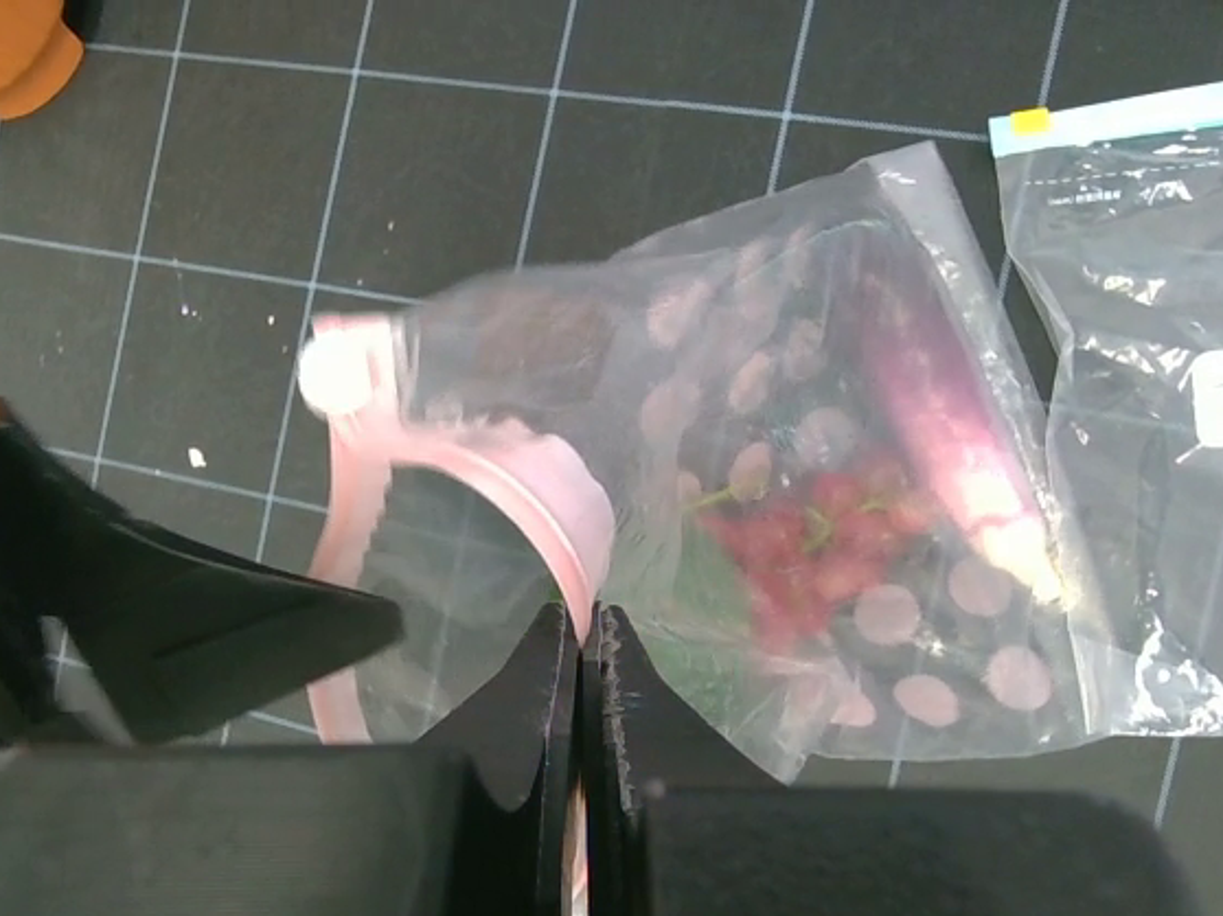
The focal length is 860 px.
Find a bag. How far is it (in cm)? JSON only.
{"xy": [1151, 207], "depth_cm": 34.7}
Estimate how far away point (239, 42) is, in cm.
43.6
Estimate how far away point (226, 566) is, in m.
0.22
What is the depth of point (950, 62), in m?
0.37
